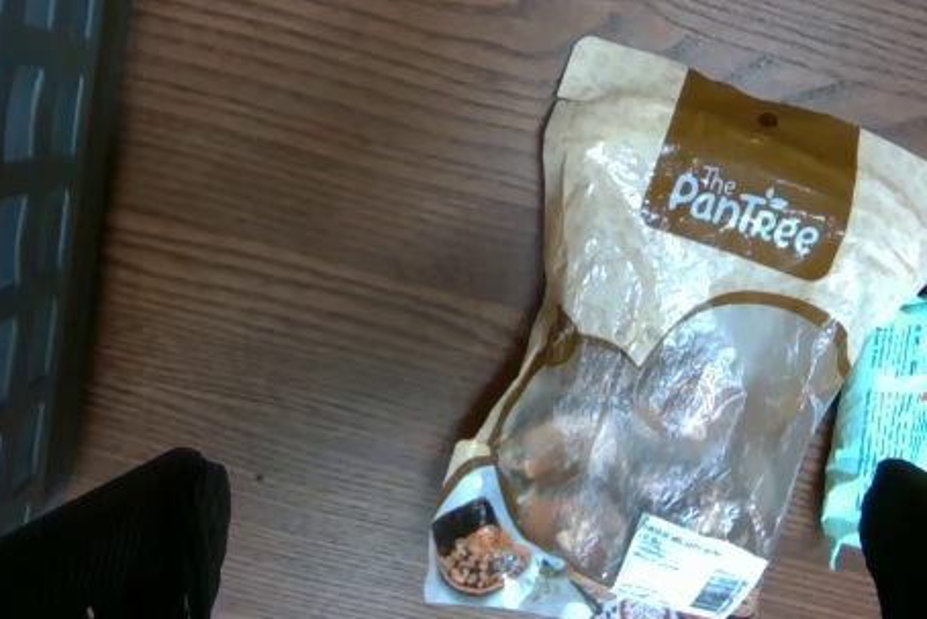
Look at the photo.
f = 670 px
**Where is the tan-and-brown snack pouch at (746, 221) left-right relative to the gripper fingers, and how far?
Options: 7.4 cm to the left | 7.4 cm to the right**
7.4 cm to the right

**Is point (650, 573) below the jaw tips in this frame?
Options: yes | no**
yes

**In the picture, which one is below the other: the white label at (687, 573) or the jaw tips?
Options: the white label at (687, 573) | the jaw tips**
the white label at (687, 573)

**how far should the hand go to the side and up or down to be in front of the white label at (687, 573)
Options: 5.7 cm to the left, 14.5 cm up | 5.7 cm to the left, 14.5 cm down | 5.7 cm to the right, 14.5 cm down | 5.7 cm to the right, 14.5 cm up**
5.7 cm to the right, 14.5 cm down

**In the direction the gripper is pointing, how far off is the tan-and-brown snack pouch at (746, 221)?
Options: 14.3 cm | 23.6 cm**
14.3 cm

